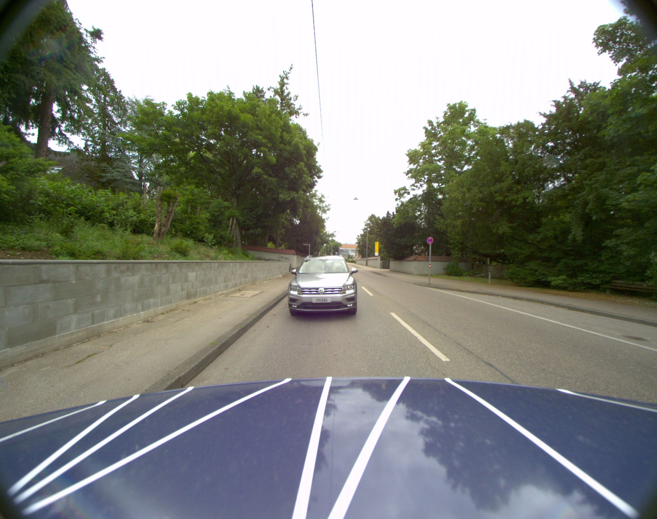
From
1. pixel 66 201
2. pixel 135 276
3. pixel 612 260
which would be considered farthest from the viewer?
pixel 612 260

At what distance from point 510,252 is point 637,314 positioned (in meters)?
7.18

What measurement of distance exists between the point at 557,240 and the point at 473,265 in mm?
10501

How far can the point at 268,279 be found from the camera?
14606mm

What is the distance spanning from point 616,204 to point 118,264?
53.8 feet

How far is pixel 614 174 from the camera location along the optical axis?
9.17 metres

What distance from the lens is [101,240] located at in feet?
21.9

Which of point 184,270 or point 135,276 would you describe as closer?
point 135,276

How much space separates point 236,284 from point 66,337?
6.24 m

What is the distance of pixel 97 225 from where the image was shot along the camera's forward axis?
24.4ft

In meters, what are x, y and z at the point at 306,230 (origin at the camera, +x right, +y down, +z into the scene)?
(-2.58, -3.53, 25.79)

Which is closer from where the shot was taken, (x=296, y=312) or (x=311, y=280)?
(x=296, y=312)

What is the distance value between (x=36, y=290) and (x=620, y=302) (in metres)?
17.0

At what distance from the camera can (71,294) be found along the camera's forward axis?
347cm

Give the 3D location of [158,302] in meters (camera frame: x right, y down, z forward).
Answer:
(-3.90, 0.92, 5.24)

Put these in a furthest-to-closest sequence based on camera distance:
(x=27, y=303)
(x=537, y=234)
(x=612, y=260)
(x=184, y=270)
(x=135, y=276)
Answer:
(x=537, y=234), (x=612, y=260), (x=184, y=270), (x=135, y=276), (x=27, y=303)

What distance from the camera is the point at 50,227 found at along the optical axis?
5182 mm

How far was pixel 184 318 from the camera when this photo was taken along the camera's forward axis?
5.65 meters

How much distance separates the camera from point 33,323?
9.97ft

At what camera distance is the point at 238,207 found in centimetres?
1943

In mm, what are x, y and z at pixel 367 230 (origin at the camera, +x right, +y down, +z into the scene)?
(8620, -7138, 52216)

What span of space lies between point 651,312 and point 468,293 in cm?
537

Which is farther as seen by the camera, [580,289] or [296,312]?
[580,289]
